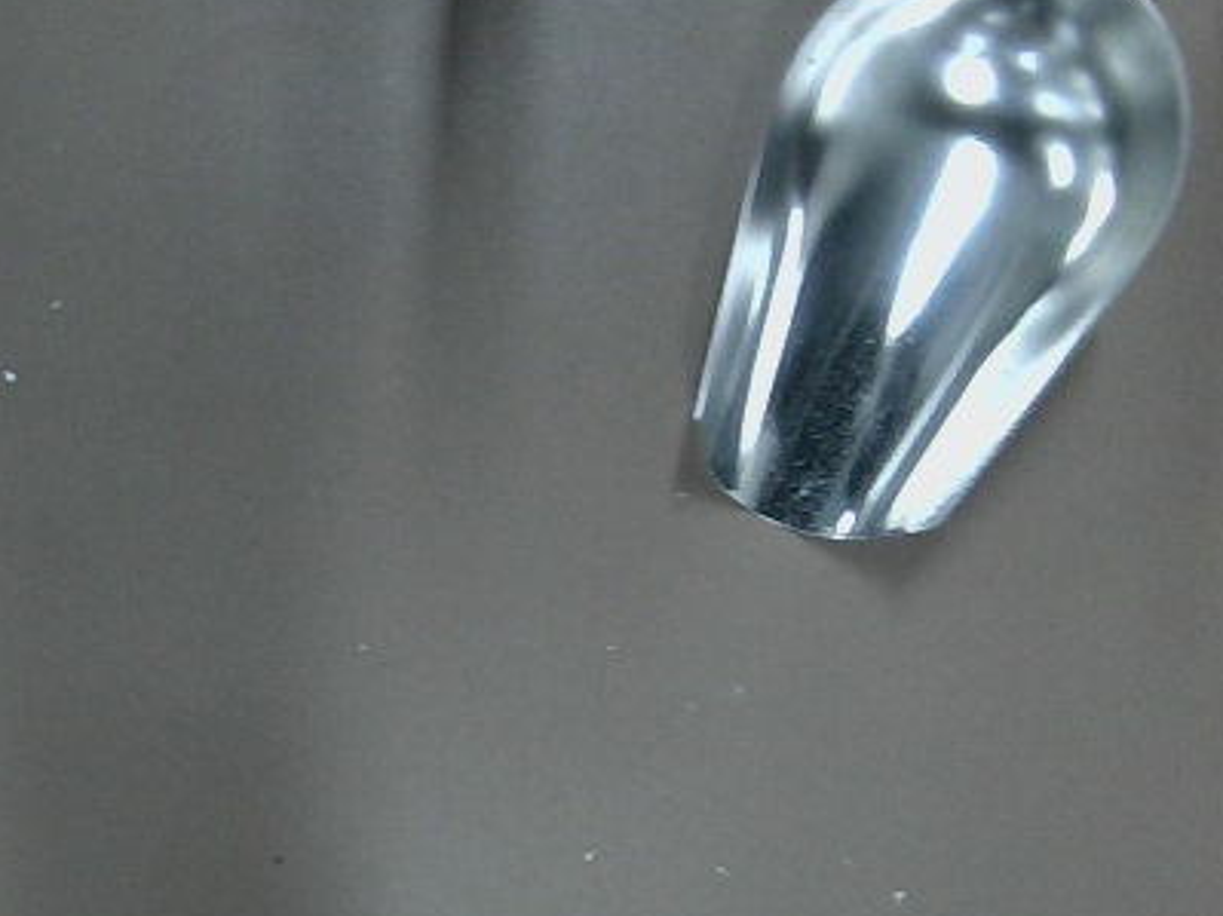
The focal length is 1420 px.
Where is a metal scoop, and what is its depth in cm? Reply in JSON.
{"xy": [973, 160], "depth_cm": 35.2}
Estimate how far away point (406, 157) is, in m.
0.379
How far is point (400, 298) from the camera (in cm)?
38.0
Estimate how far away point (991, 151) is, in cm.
35.1
